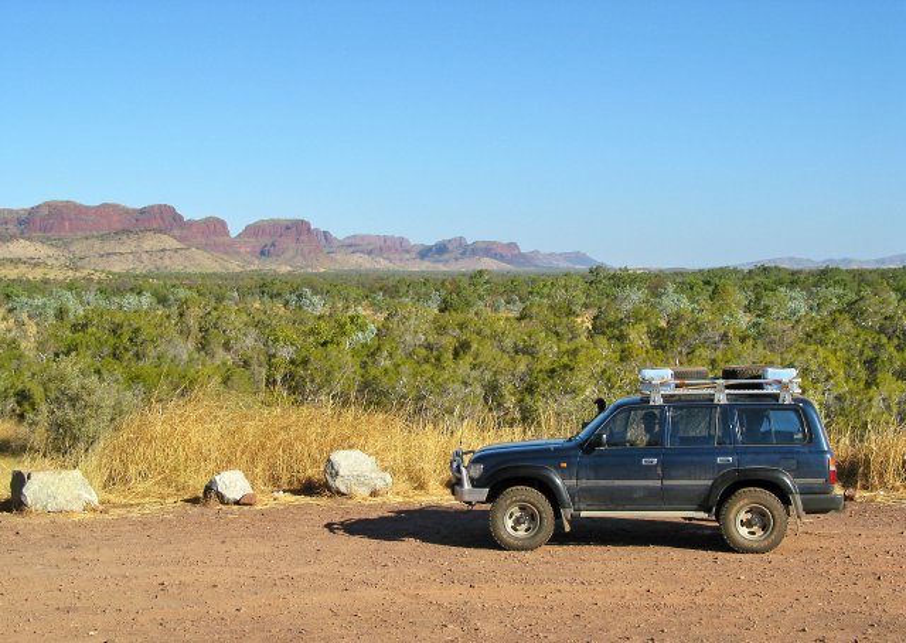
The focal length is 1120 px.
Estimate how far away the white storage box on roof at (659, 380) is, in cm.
1057.8
